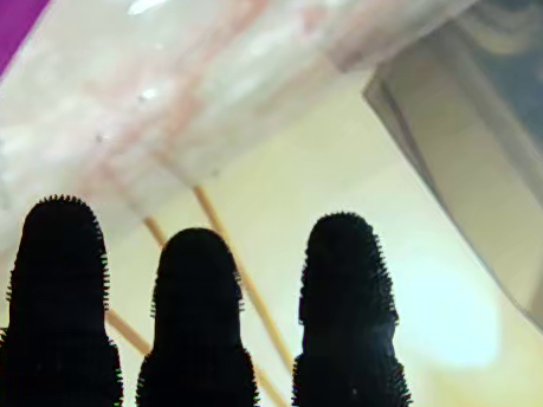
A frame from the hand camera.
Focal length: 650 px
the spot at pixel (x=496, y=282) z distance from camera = 30.9 inches
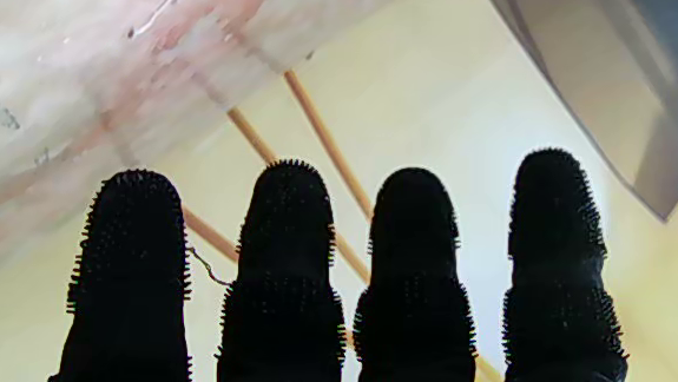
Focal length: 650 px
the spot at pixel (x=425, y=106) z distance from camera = 25.5 inches
